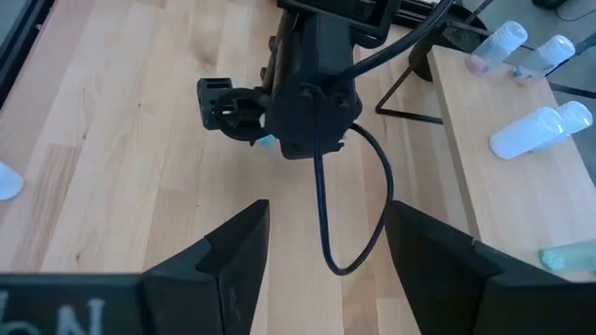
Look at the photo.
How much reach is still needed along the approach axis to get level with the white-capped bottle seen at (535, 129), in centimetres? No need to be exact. Estimated 21 centimetres.
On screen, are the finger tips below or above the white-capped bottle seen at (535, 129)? The finger tips appear below the white-capped bottle seen at (535, 129) in the camera image.
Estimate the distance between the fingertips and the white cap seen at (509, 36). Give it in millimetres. approx 385 millimetres
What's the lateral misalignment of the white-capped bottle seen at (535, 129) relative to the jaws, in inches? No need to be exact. 9 inches to the right, more or less.
